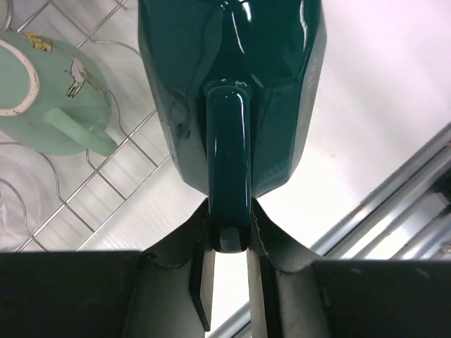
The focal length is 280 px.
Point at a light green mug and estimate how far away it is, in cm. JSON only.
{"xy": [55, 105], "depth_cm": 17.4}
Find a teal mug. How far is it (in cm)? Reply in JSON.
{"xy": [232, 66], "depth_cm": 9.1}
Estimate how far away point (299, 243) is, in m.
0.086
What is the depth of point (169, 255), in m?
0.074
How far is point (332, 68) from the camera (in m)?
0.290
